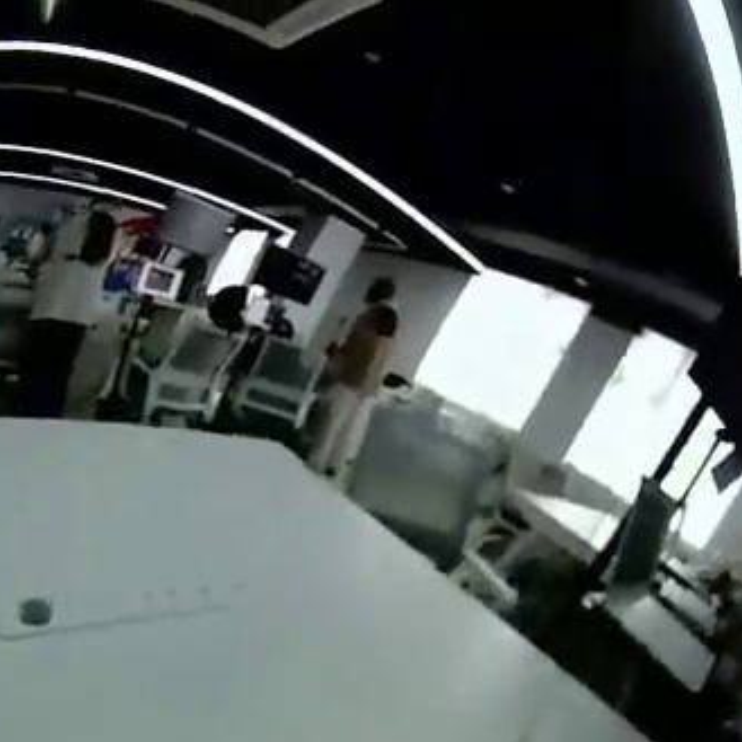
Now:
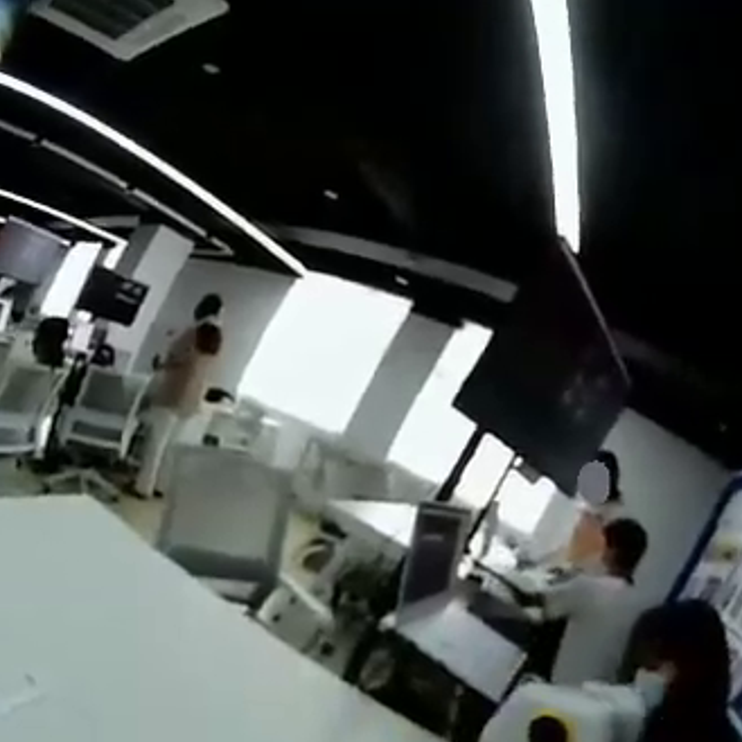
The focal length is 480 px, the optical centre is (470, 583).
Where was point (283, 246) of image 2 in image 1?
[459, 241]
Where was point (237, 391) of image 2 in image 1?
[414, 379]
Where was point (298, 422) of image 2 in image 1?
[475, 416]
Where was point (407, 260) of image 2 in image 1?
[586, 262]
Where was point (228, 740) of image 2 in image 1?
[423, 688]
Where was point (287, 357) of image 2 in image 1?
[466, 351]
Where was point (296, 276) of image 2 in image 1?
[473, 272]
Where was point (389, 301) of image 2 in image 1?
[568, 302]
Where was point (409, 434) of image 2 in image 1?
[587, 438]
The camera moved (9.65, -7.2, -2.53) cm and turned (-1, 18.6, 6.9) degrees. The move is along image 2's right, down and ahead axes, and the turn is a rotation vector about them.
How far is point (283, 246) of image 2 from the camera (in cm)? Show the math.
Match in image 1: (459, 241)
Lens distortion: too large to triangulate
Depth by eye ≈ 376.3 cm
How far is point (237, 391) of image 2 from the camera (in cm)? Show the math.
Match in image 1: (414, 379)
Lens distortion: too large to triangulate
Depth by eye ≈ 463.2 cm
